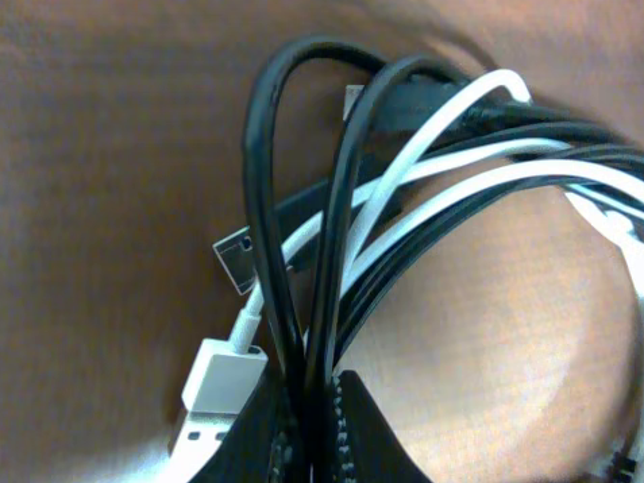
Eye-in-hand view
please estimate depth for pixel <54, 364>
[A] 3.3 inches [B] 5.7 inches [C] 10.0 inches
A
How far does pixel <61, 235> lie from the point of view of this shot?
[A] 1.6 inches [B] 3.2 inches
B
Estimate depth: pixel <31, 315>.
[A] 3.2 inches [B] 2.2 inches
A
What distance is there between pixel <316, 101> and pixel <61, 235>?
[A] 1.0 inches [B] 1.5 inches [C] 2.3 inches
C
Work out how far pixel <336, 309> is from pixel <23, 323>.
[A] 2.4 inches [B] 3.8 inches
A
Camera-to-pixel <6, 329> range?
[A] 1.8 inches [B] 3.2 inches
B
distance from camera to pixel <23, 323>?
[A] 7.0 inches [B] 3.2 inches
B
